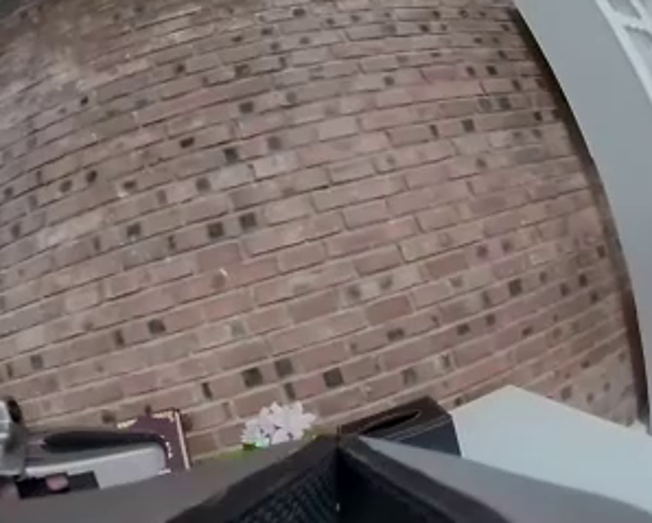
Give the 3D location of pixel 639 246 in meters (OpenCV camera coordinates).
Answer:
(0.924, -0.054, 0.746)

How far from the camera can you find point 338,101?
0.840m

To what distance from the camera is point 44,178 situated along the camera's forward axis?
29.14 inches

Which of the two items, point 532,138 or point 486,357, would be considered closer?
point 486,357

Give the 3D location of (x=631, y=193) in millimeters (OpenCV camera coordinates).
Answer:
(880, -206, 737)

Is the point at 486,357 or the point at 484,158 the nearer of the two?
the point at 486,357

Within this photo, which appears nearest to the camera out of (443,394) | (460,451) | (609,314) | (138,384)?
(460,451)

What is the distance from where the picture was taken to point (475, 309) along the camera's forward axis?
806mm

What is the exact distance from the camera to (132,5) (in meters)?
0.827

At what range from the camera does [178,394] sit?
71.1 centimetres

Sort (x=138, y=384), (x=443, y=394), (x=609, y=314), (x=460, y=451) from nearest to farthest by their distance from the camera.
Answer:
(x=460, y=451) < (x=138, y=384) < (x=443, y=394) < (x=609, y=314)

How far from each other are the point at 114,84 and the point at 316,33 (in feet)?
1.944

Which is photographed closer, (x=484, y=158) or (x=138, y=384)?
(x=138, y=384)

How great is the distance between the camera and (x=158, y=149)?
0.779 meters

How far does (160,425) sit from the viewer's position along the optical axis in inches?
25.26

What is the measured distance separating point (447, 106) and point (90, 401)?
1241 millimetres

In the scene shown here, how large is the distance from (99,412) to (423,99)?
1.195m

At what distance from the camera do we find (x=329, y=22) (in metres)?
0.873

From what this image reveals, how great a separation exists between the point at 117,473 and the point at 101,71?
1060 millimetres

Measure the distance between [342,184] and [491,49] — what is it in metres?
0.732

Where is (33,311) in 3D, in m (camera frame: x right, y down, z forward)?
(-0.762, 0.123, 0.697)

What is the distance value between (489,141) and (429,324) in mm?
561

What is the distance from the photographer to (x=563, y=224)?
0.869m
